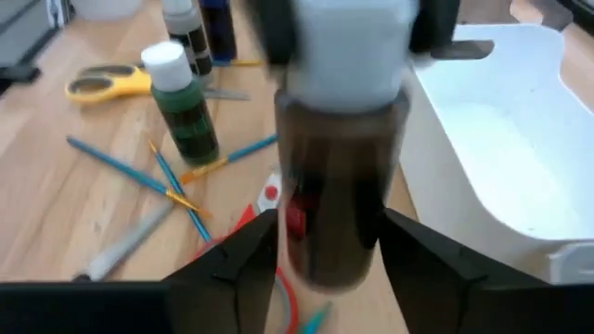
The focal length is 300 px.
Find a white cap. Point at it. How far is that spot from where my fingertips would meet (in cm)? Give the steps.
Where the fingertips would meet: at (324, 219), depth ≈ 10.9 cm
White cap: at (163, 57), depth ≈ 18.3 cm
Ahead = object depth - fingertip depth = 18.3 - 10.9 = 7.4 cm
Right of the fingertips ≈ -9.2 cm
Down from the fingertips ≈ -8.7 cm
Total distance = √(ahead² + right² + down²) = √(7.4² + (-9.2)² + (-8.7)²) = 14.7 cm
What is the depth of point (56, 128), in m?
0.284
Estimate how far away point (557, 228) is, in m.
0.210
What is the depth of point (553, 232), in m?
0.208
